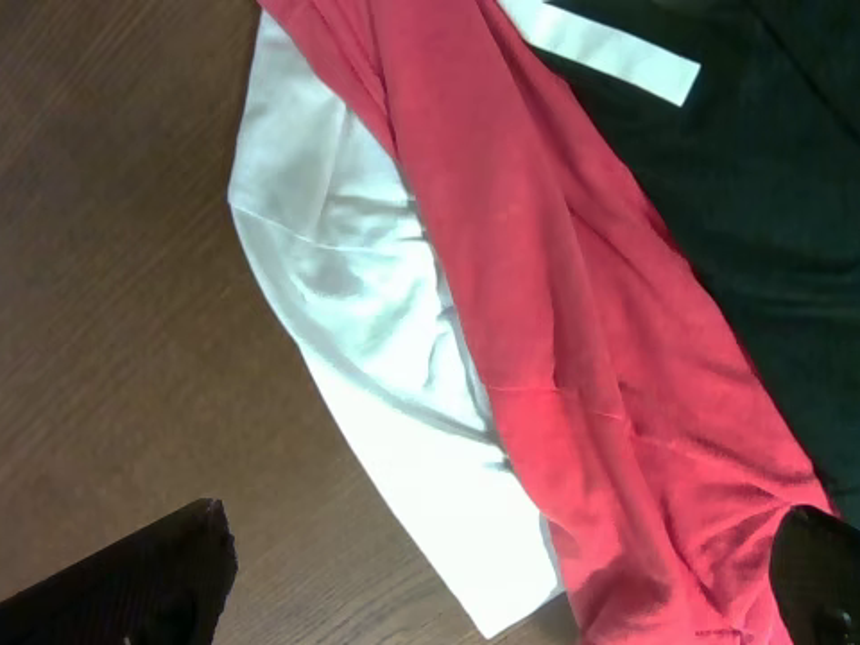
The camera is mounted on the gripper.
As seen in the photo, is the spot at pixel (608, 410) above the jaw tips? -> Yes.
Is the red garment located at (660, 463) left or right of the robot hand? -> Confirmed: right.
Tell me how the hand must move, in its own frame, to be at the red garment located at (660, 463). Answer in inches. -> Move 2.4 inches to the right, 2.9 inches down and 4.4 inches forward.
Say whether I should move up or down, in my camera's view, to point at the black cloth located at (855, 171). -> Camera frame says up.
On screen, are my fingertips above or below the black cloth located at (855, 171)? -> In the shot, the fingertips are below the black cloth located at (855, 171).
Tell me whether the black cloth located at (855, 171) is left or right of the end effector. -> Right, judging by the image.
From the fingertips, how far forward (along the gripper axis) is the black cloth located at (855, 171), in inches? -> Roughly 5.1 inches.
